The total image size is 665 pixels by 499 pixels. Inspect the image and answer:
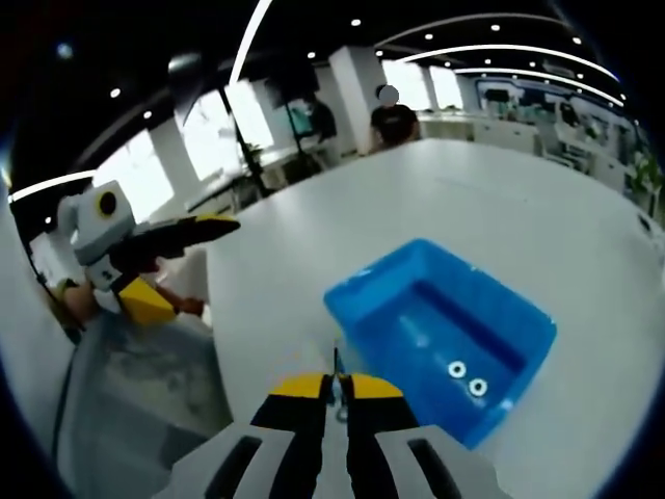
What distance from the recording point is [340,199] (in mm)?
515

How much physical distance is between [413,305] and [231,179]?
32.46 inches

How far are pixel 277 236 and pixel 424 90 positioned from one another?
5690 mm

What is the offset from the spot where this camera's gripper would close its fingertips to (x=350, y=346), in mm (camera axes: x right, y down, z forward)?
(11, 16, 78)

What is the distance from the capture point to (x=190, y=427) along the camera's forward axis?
0.478 feet

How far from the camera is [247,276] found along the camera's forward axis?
354 mm

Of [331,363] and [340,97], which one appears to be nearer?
[331,363]

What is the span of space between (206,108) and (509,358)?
14.848 feet

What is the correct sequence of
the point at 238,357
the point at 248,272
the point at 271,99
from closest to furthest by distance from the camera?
the point at 238,357, the point at 248,272, the point at 271,99

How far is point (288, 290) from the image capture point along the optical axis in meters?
0.296

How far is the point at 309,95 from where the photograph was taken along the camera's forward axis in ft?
4.466

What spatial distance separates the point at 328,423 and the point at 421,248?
0.186 meters

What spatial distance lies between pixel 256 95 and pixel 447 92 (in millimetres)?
4664

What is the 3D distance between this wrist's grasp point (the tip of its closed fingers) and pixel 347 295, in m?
0.083

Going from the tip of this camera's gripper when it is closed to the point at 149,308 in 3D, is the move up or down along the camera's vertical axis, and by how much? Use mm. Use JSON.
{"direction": "up", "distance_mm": 38}

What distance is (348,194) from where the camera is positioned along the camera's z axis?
0.524 meters

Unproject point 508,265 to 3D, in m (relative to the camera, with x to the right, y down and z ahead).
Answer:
(0.217, -0.001, 0.214)

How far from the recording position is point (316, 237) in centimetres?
39.1

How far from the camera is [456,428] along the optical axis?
0.111 m

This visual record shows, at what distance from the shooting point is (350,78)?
2.601m

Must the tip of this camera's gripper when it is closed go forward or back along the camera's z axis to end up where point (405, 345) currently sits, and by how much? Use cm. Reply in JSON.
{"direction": "forward", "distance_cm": 5.8}

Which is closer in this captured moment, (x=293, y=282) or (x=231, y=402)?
(x=231, y=402)

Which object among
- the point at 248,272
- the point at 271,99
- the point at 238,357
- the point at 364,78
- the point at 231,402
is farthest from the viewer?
the point at 364,78

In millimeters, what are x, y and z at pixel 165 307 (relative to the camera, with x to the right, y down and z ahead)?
(-97, 23, 97)

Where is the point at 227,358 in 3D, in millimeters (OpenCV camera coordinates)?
(-130, 110, 225)

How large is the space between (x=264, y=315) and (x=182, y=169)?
4.229 meters

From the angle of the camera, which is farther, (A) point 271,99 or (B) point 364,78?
(B) point 364,78
